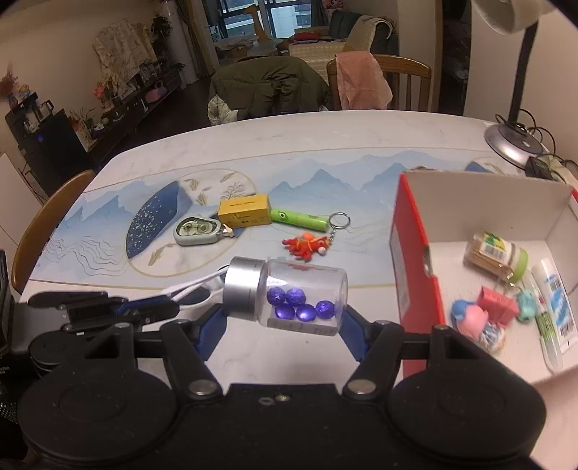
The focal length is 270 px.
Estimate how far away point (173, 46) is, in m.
3.250
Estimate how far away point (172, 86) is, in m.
3.396
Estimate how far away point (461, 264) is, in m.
0.283
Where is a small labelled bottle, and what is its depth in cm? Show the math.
Location: (280, 294)
Endpoints: (224, 286), (346, 303)
Size in the image = √((346 - 224)² + (303 - 286)²) = 123 px
Real size ≈ 6.1 cm
Distance from the camera = focal length × real size / size in the image = 270 × 6.1 / 123 = 13.4 cm
